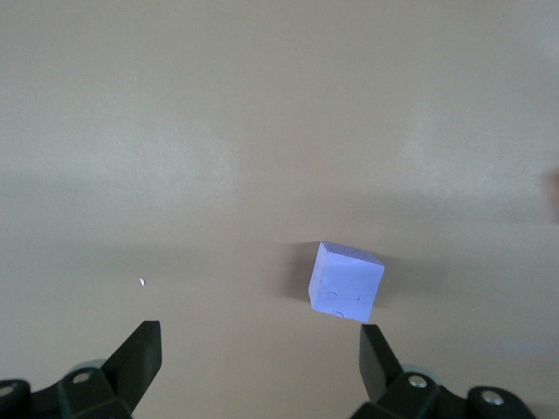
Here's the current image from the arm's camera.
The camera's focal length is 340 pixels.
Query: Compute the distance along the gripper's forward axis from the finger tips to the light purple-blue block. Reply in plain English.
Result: 16.8 cm in the pointing direction.
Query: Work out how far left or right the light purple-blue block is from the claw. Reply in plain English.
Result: Just about 7.3 cm to the right.
